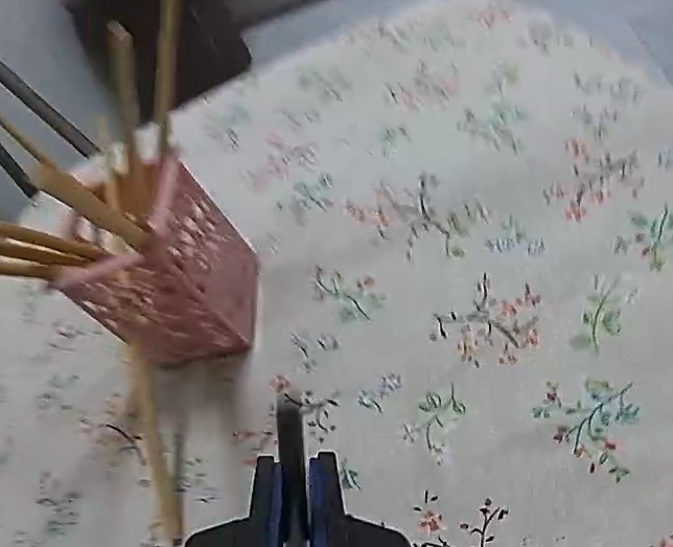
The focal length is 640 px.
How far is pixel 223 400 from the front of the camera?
350 millimetres

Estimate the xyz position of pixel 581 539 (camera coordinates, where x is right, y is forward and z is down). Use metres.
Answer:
(0.101, 0.231, 0.105)

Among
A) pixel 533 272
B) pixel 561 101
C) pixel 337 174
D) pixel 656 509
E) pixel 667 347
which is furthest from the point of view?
pixel 337 174

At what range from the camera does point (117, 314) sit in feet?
1.104

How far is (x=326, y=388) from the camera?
32.8 cm

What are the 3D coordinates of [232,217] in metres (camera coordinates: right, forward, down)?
(-0.070, 0.433, -0.039)

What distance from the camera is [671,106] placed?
13.71 inches

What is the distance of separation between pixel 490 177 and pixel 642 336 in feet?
0.434

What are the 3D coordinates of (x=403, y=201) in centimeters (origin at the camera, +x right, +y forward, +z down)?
(4.0, 37.9, -4.3)

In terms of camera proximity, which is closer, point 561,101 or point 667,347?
point 667,347

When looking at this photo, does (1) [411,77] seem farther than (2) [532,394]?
Yes

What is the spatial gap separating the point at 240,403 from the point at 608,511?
0.656 ft

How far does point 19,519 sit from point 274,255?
0.235 m

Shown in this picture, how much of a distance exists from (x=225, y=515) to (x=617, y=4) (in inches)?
36.86

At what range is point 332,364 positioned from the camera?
33.7 cm

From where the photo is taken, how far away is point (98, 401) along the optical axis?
385 mm

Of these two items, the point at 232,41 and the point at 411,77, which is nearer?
the point at 411,77

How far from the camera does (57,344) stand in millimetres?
438

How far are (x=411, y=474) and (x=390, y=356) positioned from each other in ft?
0.220

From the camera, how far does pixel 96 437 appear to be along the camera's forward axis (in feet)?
1.202

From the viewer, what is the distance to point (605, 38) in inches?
33.04

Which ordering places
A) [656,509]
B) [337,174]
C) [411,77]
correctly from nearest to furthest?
[656,509]
[337,174]
[411,77]

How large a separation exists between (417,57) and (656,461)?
0.335 metres
